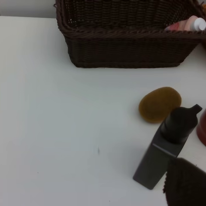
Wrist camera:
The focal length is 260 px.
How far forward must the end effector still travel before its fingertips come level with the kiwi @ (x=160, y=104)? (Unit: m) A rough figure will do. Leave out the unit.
0.34
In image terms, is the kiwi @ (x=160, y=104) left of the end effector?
No
